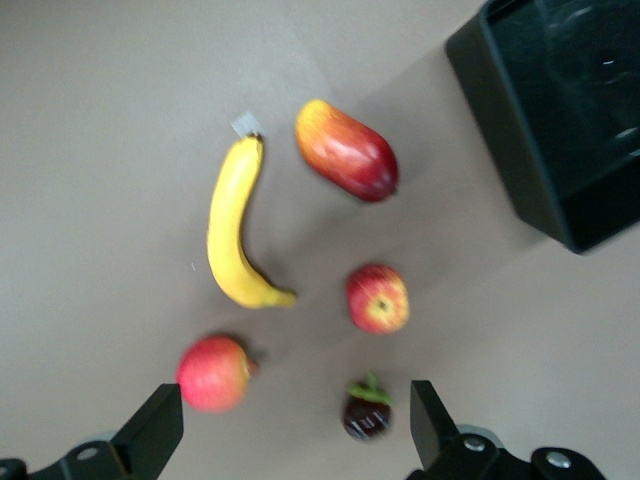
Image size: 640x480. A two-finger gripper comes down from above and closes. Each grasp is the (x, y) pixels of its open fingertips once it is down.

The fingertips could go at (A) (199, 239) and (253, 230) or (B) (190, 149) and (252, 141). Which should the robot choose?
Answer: A

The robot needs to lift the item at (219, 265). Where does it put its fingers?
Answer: [[199, 238], [252, 228]]

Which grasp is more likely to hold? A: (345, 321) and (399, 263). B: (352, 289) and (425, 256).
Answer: A

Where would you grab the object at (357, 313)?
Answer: [[338, 312], [408, 275]]

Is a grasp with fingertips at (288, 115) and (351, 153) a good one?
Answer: No

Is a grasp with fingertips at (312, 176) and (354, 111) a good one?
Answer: Yes

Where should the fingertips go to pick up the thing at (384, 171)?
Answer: [[325, 189], [370, 116]]

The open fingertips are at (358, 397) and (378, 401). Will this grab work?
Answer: No

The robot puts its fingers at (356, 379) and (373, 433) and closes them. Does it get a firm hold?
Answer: Yes

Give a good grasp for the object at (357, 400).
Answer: [[332, 417], [397, 397]]

